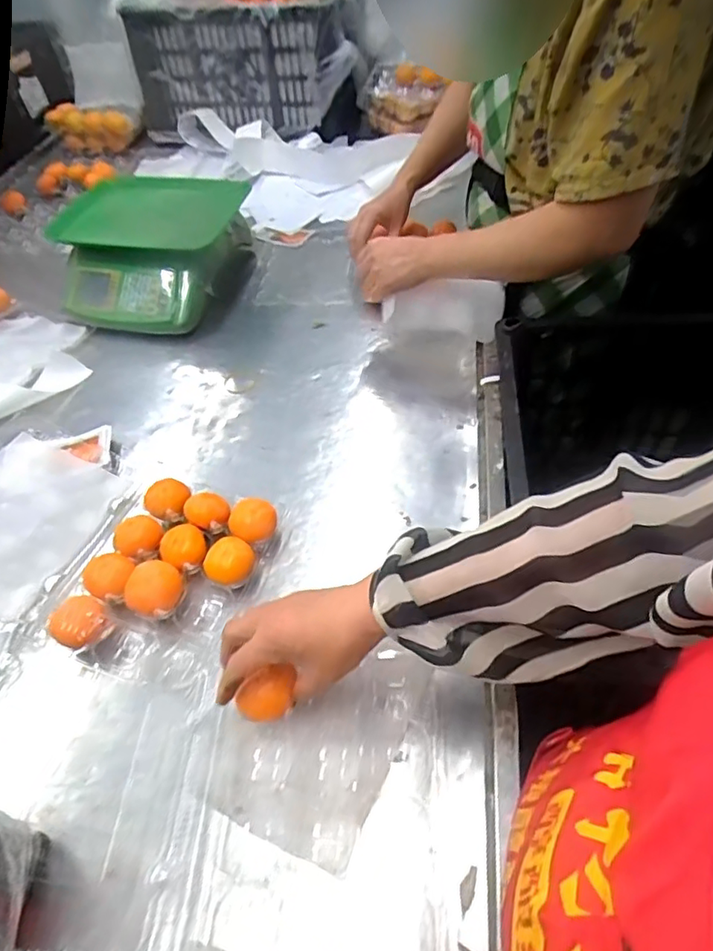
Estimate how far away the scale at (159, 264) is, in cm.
89.1
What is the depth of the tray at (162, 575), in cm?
56.7
